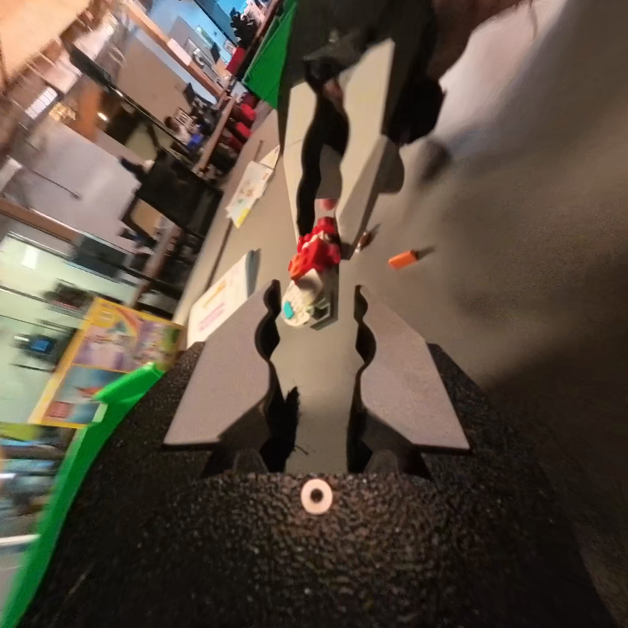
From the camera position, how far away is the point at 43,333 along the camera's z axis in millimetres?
4742

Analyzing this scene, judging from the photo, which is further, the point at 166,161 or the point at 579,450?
the point at 166,161

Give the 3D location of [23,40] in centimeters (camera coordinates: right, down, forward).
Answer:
(-421.1, -396.4, 382.2)

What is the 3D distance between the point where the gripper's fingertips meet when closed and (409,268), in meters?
0.072

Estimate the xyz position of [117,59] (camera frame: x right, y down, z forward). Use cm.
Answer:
(-366.0, -473.0, 490.1)

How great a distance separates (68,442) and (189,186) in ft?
12.249

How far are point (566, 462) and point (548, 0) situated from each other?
29.7 centimetres

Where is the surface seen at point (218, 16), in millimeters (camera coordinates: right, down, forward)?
(-1629, -5089, 4503)

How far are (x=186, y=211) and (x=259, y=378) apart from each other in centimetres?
234.3

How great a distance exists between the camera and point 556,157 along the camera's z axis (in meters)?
0.139

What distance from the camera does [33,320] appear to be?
4668mm

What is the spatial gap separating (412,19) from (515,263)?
0.121 metres

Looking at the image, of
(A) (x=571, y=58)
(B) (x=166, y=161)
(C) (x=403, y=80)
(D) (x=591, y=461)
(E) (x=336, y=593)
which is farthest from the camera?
(B) (x=166, y=161)

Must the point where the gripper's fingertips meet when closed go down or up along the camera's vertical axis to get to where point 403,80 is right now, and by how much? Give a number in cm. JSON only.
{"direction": "up", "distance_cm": 9.2}

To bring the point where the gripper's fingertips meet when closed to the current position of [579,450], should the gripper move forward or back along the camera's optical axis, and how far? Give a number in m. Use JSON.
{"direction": "back", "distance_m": 0.059}

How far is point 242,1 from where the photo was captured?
4.387 metres

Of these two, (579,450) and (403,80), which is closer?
(579,450)

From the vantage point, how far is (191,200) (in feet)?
6.819

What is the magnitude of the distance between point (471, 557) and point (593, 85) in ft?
0.737

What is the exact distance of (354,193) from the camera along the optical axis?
14.3cm

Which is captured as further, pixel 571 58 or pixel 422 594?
pixel 571 58

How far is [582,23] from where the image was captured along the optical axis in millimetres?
159

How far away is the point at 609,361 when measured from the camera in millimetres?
97

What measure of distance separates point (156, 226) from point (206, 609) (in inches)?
117.97

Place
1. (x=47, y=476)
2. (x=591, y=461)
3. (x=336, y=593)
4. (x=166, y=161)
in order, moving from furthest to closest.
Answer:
(x=47, y=476) → (x=166, y=161) → (x=591, y=461) → (x=336, y=593)

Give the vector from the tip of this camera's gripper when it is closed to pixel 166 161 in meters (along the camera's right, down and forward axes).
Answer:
(-1.073, -1.100, 1.770)

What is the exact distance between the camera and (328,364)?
0.656ft
